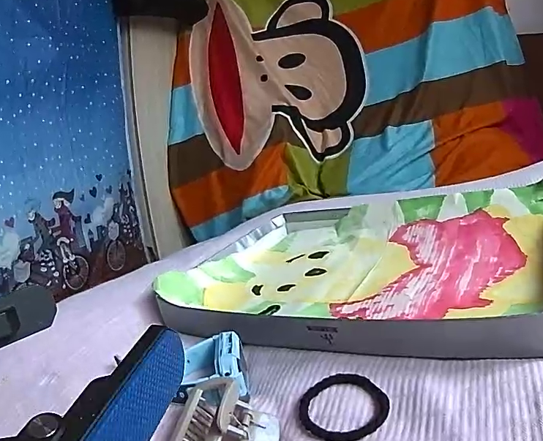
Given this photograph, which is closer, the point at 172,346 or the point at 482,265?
the point at 172,346

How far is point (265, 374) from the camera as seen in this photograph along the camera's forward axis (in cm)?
31.0

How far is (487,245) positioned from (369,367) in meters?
0.201

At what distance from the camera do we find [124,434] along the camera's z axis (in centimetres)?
8.4

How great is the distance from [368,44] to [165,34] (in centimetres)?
76.8

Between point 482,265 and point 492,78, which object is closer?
point 482,265

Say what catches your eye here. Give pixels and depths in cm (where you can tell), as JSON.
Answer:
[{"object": "box", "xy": [388, 279], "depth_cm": 40.4}, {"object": "black hair tie", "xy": [344, 405]}]

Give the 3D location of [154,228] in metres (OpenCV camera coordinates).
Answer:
(-0.421, 0.031, 1.578)

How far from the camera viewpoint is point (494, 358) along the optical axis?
0.815 feet

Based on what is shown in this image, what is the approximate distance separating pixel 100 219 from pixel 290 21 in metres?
1.030

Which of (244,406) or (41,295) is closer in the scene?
(41,295)

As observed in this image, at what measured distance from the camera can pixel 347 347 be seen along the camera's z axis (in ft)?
0.988

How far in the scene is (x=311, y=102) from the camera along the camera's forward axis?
5.200ft

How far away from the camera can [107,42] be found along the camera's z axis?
1278mm

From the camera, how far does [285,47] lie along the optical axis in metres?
1.626

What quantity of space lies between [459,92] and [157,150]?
3.540 feet

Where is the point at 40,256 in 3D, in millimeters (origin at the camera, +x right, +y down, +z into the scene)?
(-589, 93, 1027)

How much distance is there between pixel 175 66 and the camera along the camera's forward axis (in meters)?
1.624
